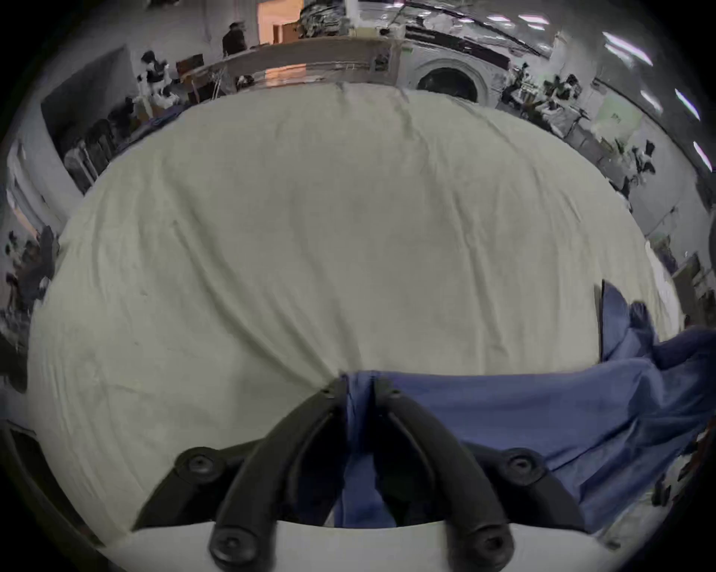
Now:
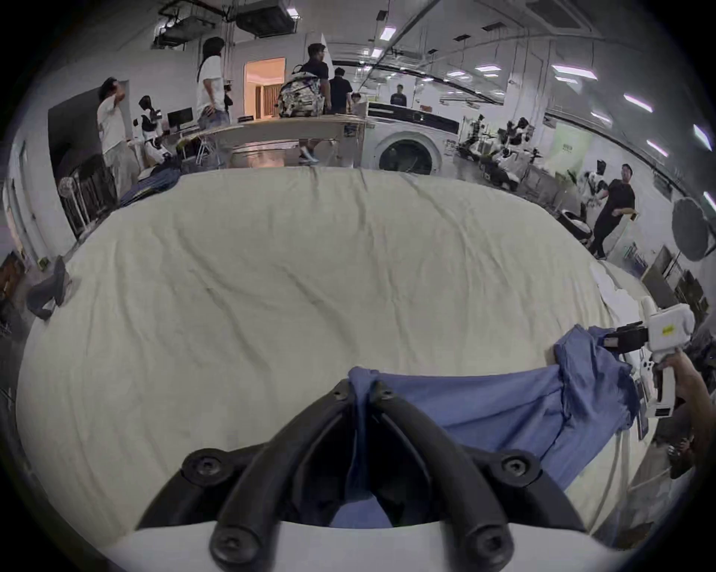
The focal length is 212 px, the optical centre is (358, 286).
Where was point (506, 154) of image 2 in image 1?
[551, 107]
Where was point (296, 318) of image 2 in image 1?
[304, 259]
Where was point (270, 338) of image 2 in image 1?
[257, 295]
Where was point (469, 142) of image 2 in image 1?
[511, 88]
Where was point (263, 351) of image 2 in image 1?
[245, 318]
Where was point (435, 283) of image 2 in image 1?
[517, 222]
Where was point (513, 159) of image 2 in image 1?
[558, 113]
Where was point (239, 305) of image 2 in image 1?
[216, 241]
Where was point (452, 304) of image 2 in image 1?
[540, 258]
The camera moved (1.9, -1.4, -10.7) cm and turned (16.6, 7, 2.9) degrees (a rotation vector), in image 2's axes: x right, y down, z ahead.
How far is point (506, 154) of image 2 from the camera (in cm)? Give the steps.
Match in image 1: (551, 107)
Lens distortion: too large to triangulate
Estimated depth ≈ 292.4 cm
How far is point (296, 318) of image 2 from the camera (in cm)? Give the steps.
Match in image 1: (304, 259)
Lens distortion: small
With the camera's turn undone = (304, 259) rotated by (-16.6, -7, -2.9) degrees = (275, 325)
Disparity in x = 275 - 296 = -21 px
Pixels from centre = 275 - 358 = -83 px
Depth = (focal length × move right - pixels from centre × move ahead) / disparity = (212 × 1.9 - (-83) × (-10.7)) / (-21) = (402.8 - 888.1) / (-21) = -485.3 / (-21) = 23.1 cm
